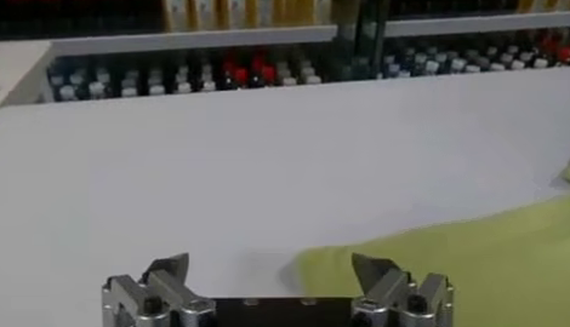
| the point at x=211, y=120 depth from viewpoint | 46.0 cm |
| the point at x=280, y=183 depth (from camera) | 37.0 cm |
| extra camera distance the point at x=81, y=87 compared to the point at x=451, y=268 | 69.3 cm |
